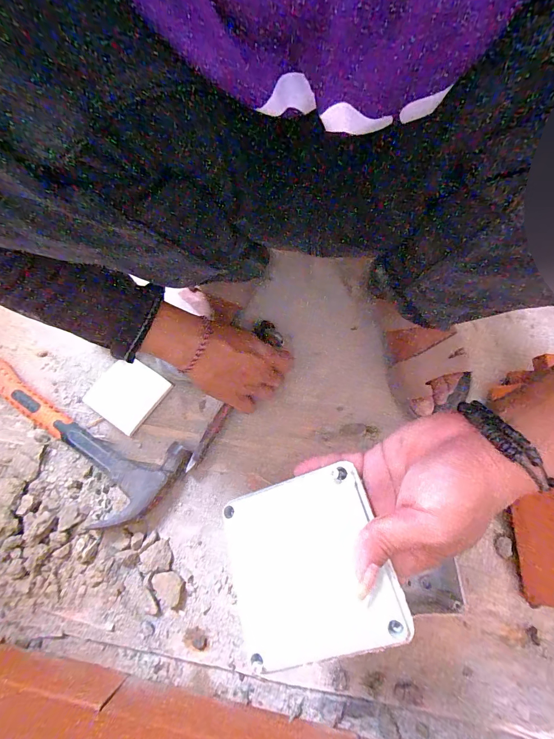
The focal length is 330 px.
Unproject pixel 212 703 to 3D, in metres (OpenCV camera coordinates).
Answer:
(-0.064, 0.332, 0.330)

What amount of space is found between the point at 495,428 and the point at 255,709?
1.197ft

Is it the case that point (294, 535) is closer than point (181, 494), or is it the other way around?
point (294, 535)

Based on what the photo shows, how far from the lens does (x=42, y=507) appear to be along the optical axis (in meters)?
0.39

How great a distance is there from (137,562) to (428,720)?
0.32 m

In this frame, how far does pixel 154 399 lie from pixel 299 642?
32.2 cm

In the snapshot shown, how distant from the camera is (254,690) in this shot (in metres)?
0.33

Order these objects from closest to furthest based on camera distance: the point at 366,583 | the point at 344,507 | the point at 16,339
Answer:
the point at 366,583, the point at 344,507, the point at 16,339

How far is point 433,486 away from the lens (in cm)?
18.8

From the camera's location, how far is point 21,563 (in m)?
0.36

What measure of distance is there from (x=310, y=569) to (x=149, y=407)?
30.0 centimetres

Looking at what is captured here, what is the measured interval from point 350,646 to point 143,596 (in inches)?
10.25

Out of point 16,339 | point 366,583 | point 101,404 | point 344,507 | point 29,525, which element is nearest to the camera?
point 366,583

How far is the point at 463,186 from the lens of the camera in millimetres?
256

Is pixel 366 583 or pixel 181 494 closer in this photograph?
pixel 366 583

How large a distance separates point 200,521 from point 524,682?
359 millimetres

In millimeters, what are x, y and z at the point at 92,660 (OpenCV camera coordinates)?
(-193, 304, 346)

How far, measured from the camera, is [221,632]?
13.63 inches

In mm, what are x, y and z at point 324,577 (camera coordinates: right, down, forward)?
(31, 133, 211)

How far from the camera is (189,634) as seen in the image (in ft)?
1.13

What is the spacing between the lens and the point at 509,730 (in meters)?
0.30

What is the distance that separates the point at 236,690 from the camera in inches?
13.16

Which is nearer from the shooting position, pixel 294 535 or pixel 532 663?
pixel 294 535
